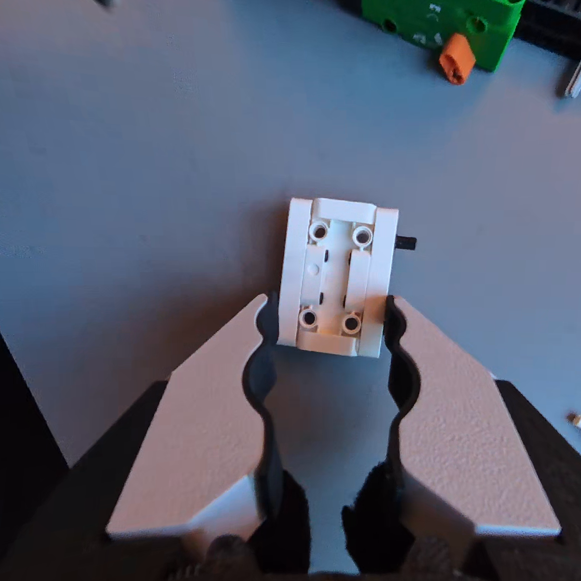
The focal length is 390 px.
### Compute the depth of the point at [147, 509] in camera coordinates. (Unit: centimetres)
The point at [147, 509] appears at a camera distance of 6.4 cm.

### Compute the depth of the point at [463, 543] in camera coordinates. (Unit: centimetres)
The point at [463, 543] appears at a camera distance of 5.6 cm.

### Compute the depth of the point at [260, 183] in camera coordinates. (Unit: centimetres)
The point at [260, 183] appears at a camera distance of 17.1 cm.

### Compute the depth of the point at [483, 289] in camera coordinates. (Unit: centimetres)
The point at [483, 289] appears at a camera distance of 14.4 cm.

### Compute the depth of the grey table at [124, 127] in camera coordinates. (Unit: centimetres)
The grey table at [124, 127] appears at a camera distance of 18.9 cm.

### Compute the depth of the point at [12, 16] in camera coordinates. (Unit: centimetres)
The point at [12, 16] appears at a camera distance of 20.8 cm.

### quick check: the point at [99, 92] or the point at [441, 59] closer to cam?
For the point at [99, 92] versus the point at [441, 59], closer to the camera is the point at [441, 59].

